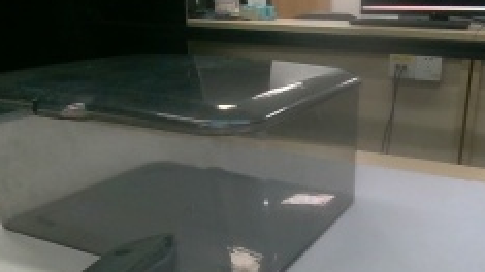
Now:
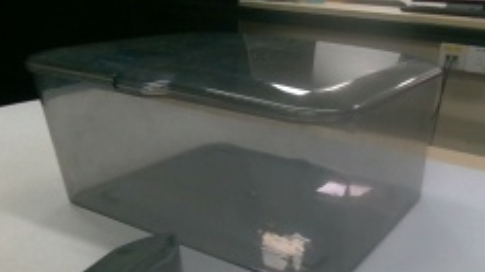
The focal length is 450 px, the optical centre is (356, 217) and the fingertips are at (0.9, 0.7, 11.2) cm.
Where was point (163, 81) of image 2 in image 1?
[79, 103]
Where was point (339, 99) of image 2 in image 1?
[252, 111]
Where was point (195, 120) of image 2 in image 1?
[118, 139]
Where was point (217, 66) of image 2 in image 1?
[138, 87]
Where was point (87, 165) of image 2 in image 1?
[18, 190]
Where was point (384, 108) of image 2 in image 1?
[300, 116]
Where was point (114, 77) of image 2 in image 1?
[34, 101]
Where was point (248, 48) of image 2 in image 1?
[190, 67]
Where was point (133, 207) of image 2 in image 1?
[69, 228]
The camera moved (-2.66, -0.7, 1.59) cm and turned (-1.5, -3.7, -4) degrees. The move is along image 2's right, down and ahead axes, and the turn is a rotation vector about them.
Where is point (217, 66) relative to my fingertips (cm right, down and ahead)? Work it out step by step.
Match in image 1: (138, 87)
Lens distortion: small
With the camera's turn undone = (138, 87) rotated by (1.5, 3.7, 4) degrees = (181, 64)
Disparity in x = 181 - 217 = -36 px
Pixels from centre = 181 - 356 = -175 px
Depth = (focal length · move right - pixels from centre · move ahead) / disparity = (450 · (-2.66) - (-175) · 1.59) / (-36) = (-1197 - (-278.25)) / (-36) = -918.75 / (-36) = 25.5 cm
Right of the camera = (x - centre x) · depth / focal length = (217 - 356) · 25.5 / 450 = -7.9 cm
Down from the camera = (y - centre y) · depth / focal length = (66 - 217) · 25.5 / 450 = -8.6 cm
From the fingertips = (right, down, depth) - fingertips = (-7.9, -8.6, 25.5) - (0.9, 0.7, 11.2) = (-8.8, -9.3, 14.3) cm
Between the fingers? no
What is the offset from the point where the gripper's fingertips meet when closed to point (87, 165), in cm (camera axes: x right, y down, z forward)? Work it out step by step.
Match in image 1: (18, 190)
Lens distortion: small, but the shift is too small to rely on once the turn is undone
Depth ≈ 29.1 cm
Right of the camera = (x - centre x) · depth / focal length = (87 - 356) · 29.1 / 450 = -17.4 cm
Down from the camera = (y - centre y) · depth / focal length = (165 - 217) · 29.1 / 450 = -3.4 cm
From the fingertips = (right, down, depth) - fingertips = (-17.4, -3.4, 29.1) - (0.9, 0.7, 11.2) = (-18.3, -4.1, 17.9) cm
Between the fingers? no
